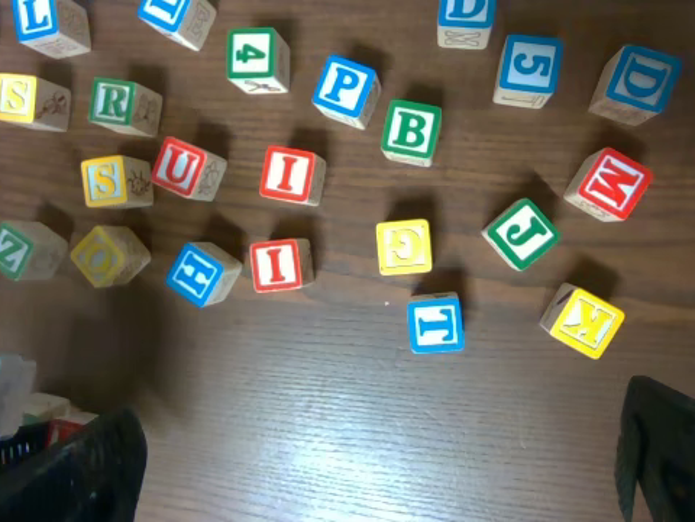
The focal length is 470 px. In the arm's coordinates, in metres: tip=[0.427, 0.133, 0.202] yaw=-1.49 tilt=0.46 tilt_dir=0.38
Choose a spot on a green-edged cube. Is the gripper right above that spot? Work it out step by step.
Green-edged cube: at (521, 234)
Going straight down, the gripper lands at: (414, 322)
Gap right in the image ≈ 0.059 m
Gap up in the image ≈ 0.050 m
Image right, in the arm's axes = (cos(yaw), sin(yaw)) = (cos(-1.49), sin(-1.49)) = (0.081, -0.997)
Image up, in the arm's axes = (-sin(yaw), cos(yaw)) = (0.997, 0.081)
Move = gap right × image right + gap up × image up = 0.059 × (0.081, -0.997) + 0.050 × (0.997, 0.081) = (0.055, -0.055) m
Goal = tip + move = (0.427, 0.133) + (0.055, -0.055) = (0.482, 0.078) m
Length of the move = √(0.055² + (-0.055)²) = 0.078 m
Lined up (within 0.02 m)? 0.078 ≥ 0.02, so no
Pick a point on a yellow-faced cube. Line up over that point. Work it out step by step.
Yellow-faced cube: at (403, 237)
Going straight down, the gripper lands at: (414, 322)
Gap right in the image ≈ -0.006 m
Gap up in the image ≈ 0.049 m
Image right, in the arm's axes = (cos(yaw), sin(yaw)) = (cos(-1.49), sin(-1.49)) = (0.081, -0.997)
Image up, in the arm's axes = (-sin(yaw), cos(yaw)) = (0.997, 0.081)
Move = gap right × image right + gap up × image up = -0.006 × (0.081, -0.997) + 0.049 × (0.997, 0.081) = (0.048, 0.010) m
Goal = tip + move = (0.427, 0.133) + (0.048, 0.010) = (0.475, 0.143) m
Length of the move = √(0.048² + 0.010²) = 0.049 m
Lined up before moving (within 0.02 m)? 0.049 ≥ 0.02, so no
